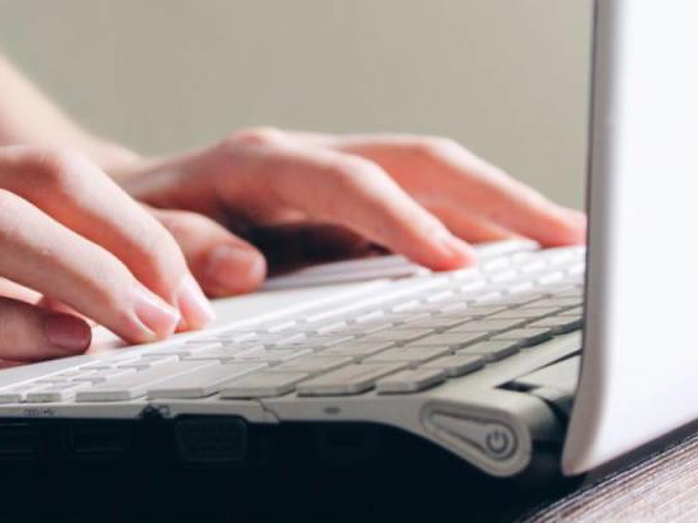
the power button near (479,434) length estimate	0.02 m
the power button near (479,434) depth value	0.45 m
